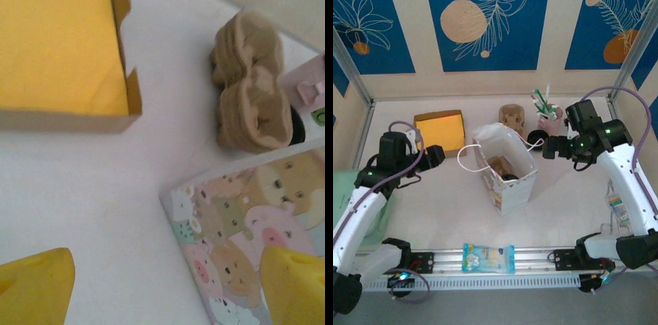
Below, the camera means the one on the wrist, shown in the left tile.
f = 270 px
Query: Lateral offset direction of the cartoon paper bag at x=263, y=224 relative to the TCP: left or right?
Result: Right.
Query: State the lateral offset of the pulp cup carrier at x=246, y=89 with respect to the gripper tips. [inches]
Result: Right by 4.8 in.
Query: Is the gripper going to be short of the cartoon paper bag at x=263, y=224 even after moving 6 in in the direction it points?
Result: Nope.
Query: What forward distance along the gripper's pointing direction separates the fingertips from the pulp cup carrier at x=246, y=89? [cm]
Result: Approx. 33.2 cm.
